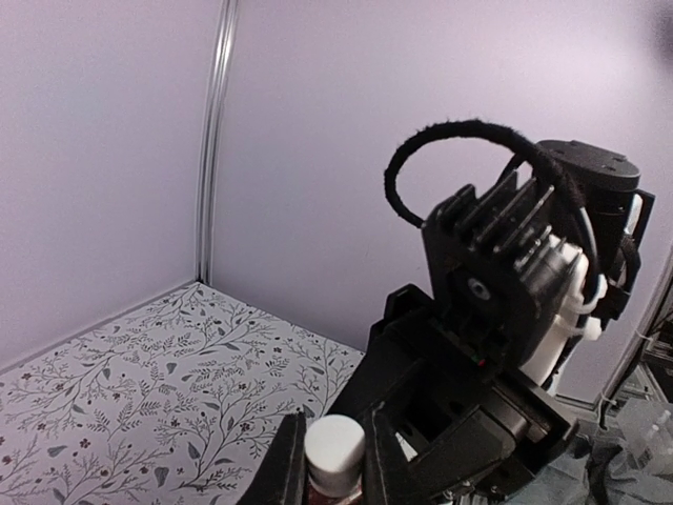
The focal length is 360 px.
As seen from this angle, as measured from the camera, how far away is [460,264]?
79 millimetres

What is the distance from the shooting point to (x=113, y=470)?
34.4cm

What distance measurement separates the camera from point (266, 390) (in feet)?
1.846

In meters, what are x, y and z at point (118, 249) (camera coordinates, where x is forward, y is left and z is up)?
(0.653, 0.445, -0.004)

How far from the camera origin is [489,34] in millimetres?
520

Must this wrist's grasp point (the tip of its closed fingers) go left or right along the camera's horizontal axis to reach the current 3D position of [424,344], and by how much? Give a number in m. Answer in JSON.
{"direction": "right", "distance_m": 0.035}

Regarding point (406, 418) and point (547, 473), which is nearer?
point (406, 418)

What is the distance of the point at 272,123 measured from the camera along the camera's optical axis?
2.433 ft

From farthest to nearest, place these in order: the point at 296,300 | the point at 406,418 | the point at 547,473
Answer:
the point at 296,300 > the point at 547,473 > the point at 406,418

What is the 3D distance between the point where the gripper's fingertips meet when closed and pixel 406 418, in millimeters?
56

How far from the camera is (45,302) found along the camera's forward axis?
0.509 m

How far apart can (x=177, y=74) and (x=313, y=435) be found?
787mm

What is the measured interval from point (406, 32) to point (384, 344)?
637 mm

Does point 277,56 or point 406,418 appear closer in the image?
point 406,418

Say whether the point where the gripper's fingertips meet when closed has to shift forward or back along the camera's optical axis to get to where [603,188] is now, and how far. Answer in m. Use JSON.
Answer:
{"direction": "forward", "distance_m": 0.031}

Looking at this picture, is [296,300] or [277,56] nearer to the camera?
[277,56]

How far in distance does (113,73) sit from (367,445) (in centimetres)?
71.0

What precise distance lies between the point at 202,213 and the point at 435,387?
2.731ft

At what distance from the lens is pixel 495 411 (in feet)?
0.350

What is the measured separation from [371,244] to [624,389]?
729 millimetres

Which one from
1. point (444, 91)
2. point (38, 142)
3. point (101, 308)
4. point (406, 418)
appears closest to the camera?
point (406, 418)

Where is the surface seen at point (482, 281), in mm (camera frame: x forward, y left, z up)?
(75, -33, -8)

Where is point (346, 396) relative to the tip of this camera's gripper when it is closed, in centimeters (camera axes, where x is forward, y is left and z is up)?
(3.3, -0.5, -0.4)

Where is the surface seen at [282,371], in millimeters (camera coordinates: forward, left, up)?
(617, 91, -224)

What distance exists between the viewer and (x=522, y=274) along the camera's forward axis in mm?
63

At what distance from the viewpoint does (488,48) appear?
1.735 ft

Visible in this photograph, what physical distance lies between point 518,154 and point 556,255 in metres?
0.050
